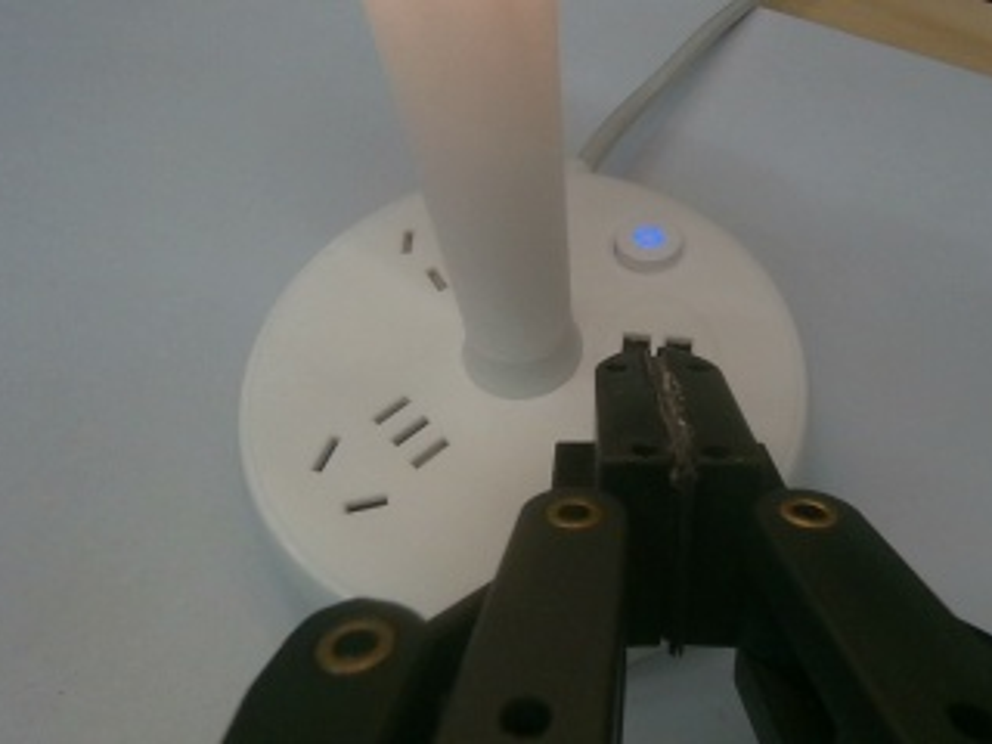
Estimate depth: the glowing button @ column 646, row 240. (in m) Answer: Estimated at 0.154m.
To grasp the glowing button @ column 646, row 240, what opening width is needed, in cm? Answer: 1.5cm wide.
